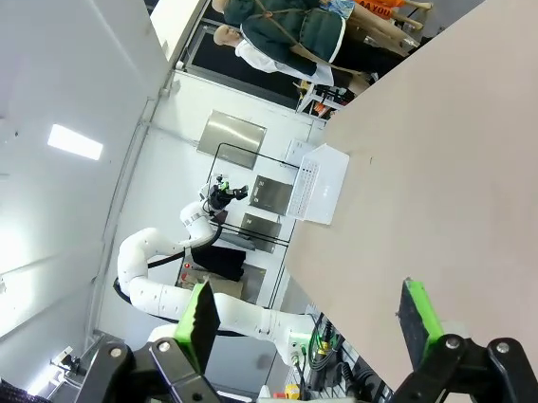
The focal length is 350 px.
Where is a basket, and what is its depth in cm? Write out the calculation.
Position in the image: (318, 184)
Endpoints: (307, 220), (329, 146)
Size in the image = sqrt((329 - 307)^2 + (220 - 146)^2) = 77 px
True size: about 19.4 cm
Depth = focal length * true size / size in the image = 350 * 19.4 / 77 = 88.2 cm
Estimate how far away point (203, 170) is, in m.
4.162
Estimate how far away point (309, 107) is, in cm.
362.7
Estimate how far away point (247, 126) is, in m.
4.292
